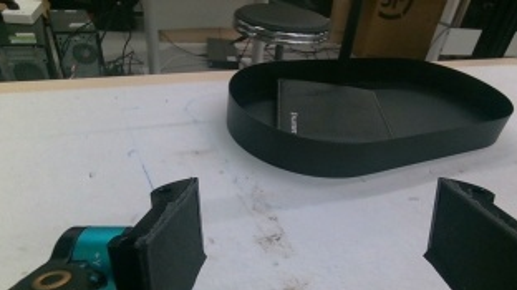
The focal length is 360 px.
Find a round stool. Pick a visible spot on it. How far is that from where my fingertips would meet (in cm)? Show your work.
Where the fingertips would meet: at (315, 222), depth ≈ 11.4 cm
Round stool: at (275, 24), depth ≈ 107.1 cm
Ahead = object depth − fingertip depth = 107.1 − 11.4 = 95.7 cm
Right of the fingertips ≈ -3.8 cm
Down from the fingertips ≈ -53.0 cm
Total distance = √(ahead² + right² + down²) = √(95.7² + (-3.8)² + (-53.0)²) = 109.5 cm
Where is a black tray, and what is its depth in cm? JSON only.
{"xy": [446, 111], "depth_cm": 39.9}
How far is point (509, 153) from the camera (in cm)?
34.1
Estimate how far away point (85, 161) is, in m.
0.242
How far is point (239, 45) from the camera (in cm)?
225.0
